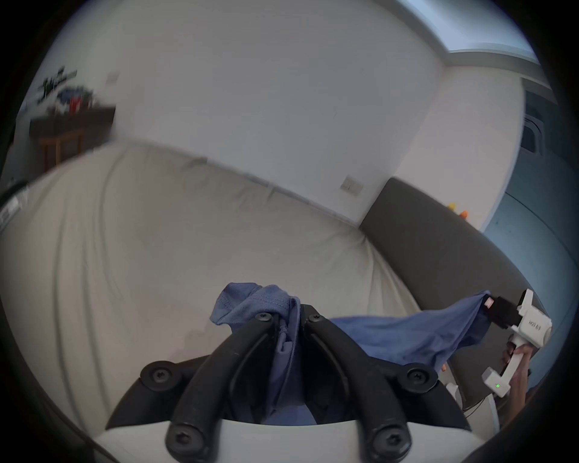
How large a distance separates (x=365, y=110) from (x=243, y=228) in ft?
3.64

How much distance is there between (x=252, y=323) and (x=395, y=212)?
1217 mm

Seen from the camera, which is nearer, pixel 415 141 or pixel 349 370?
pixel 349 370

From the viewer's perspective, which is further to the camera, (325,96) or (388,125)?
(388,125)

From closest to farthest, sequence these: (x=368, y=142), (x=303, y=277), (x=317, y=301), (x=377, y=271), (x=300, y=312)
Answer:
(x=300, y=312) → (x=317, y=301) → (x=303, y=277) → (x=377, y=271) → (x=368, y=142)

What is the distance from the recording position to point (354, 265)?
2.534 ft

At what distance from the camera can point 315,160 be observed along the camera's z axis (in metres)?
1.09

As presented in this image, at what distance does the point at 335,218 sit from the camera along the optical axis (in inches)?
49.13

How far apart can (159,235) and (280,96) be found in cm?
100.6

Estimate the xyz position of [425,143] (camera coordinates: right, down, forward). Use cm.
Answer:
(101.6, -66.2, 90.5)

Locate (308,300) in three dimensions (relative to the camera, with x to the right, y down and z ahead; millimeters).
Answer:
(55, 198, 472)

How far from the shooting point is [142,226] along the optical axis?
377 millimetres

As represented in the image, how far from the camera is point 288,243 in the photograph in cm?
67.3

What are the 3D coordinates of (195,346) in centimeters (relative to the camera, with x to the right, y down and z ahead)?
(-17.5, 21.1, 23.9)

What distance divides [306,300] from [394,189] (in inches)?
42.22

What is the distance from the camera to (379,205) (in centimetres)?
120.0

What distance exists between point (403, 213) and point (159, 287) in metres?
1.24

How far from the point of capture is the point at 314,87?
818 mm

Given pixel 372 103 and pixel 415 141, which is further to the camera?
pixel 415 141

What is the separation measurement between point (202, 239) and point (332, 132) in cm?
102.1

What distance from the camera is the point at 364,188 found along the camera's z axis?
48.71 inches

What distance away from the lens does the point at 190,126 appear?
85.9cm

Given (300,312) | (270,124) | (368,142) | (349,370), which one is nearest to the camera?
(349,370)
